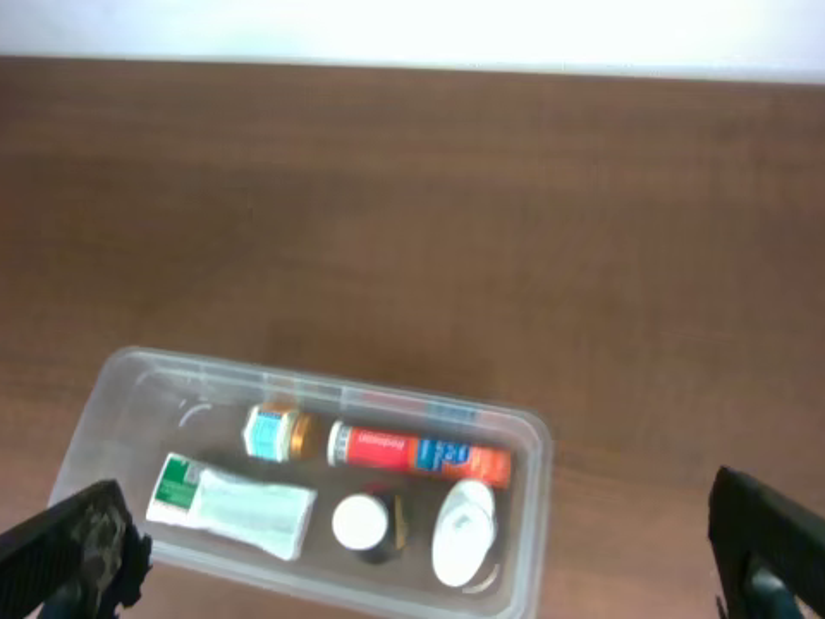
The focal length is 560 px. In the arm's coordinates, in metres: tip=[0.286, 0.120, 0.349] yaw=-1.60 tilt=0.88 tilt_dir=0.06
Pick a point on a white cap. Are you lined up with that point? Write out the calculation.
White cap: pixel (360, 518)
Where the gripper would land, going straight down: (441, 557)
Error right in the image: about -0.049 m
Error up in the image: about 0.022 m
Image right, in the arm's axes = (cos(yaw), sin(yaw)) = (cos(-1.60), sin(-1.60)) = (-0.029, -1.000)
Image up, in the arm's axes = (-sin(yaw), cos(yaw)) = (1.000, -0.029)
Move = error right * image right + error up * image up = -0.049 * (-0.029, -1.000) + 0.022 * (1.000, -0.029) = (0.023, 0.048) m
Goal = tip + move = (0.286, 0.120) + (0.023, 0.048) = (0.309, 0.168) m
Length of the move = sqrt(0.023^2 + 0.048^2) = 0.053 m
Lined up (within 0.02 m)? 0.053 >= 0.02, so no
